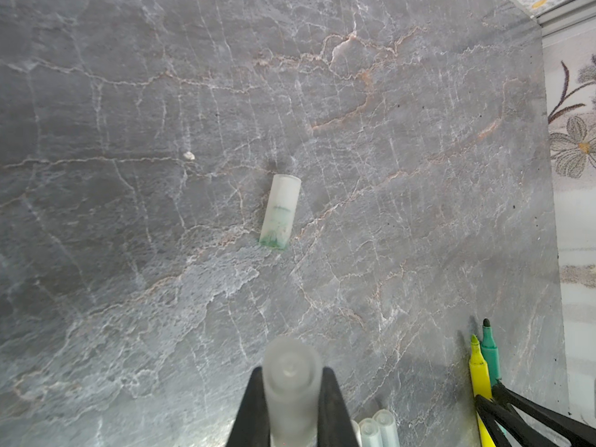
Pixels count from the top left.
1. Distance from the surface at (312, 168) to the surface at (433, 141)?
14.5 cm.
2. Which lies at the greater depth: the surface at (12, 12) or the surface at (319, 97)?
The surface at (319, 97).
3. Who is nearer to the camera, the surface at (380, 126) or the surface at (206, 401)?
The surface at (206, 401).
